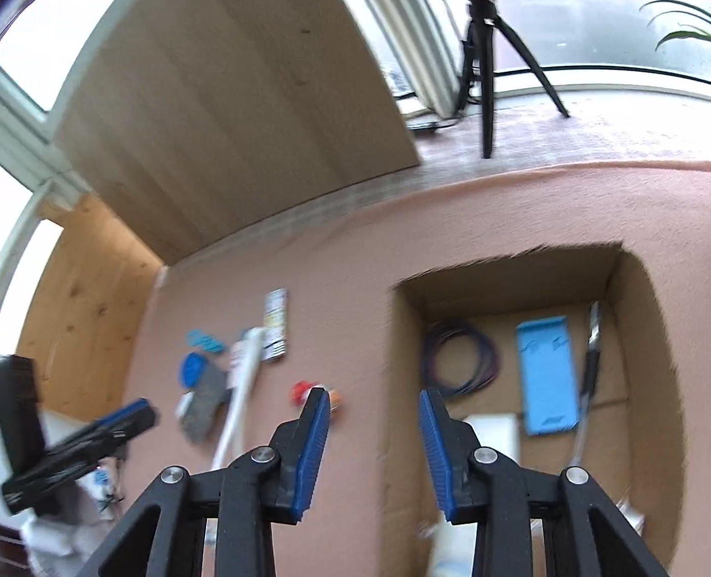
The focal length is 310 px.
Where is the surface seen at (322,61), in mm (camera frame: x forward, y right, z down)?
(266, -38, -245)

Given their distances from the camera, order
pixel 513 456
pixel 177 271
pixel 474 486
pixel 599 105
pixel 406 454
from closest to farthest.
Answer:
1. pixel 474 486
2. pixel 513 456
3. pixel 406 454
4. pixel 599 105
5. pixel 177 271

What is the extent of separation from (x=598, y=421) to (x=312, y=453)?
0.624 ft

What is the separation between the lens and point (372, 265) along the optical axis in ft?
1.004

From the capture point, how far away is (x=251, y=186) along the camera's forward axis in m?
0.411

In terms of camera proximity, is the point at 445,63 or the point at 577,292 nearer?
the point at 577,292

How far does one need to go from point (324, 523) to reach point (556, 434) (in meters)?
0.196

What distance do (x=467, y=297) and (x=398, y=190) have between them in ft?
0.610

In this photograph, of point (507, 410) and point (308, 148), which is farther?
point (308, 148)

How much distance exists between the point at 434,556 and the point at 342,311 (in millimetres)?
224

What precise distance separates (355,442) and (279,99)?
36.6cm

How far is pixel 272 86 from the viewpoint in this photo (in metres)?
0.294

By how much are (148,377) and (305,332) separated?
35.3 cm

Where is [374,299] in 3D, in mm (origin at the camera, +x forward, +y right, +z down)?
(286, 17, 10)

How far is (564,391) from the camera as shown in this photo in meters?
0.161

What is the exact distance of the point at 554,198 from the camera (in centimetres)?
24.3

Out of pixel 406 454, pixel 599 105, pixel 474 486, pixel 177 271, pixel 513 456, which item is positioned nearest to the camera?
pixel 474 486

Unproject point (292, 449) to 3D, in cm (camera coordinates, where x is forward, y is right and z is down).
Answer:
(7.9, -1.9, 4.5)

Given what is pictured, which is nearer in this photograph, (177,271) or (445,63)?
(445,63)

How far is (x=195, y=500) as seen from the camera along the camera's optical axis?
0.194 ft

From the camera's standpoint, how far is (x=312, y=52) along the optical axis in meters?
0.258

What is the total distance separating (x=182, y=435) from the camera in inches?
13.02

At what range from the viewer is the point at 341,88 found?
0.290m
